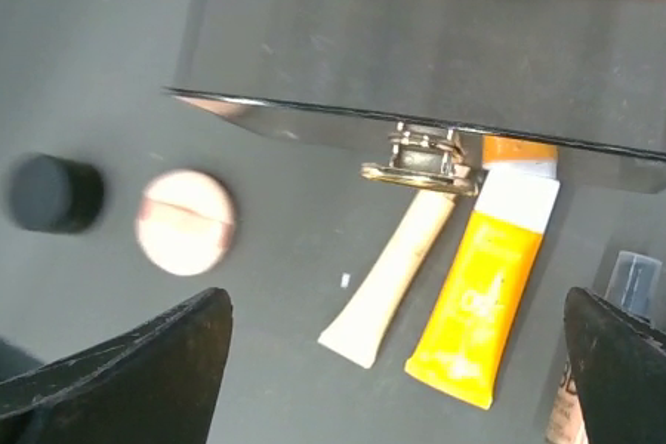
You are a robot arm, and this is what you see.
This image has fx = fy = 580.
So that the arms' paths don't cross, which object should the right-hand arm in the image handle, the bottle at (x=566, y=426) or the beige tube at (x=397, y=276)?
the bottle

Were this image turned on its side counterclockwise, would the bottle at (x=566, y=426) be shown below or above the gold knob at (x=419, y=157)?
above

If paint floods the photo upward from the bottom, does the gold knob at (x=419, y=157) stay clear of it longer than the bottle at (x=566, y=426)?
yes

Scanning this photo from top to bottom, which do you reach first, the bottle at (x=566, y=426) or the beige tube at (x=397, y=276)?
the beige tube

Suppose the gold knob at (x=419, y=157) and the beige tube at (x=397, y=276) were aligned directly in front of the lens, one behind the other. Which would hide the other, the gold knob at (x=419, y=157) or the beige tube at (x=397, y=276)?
the gold knob

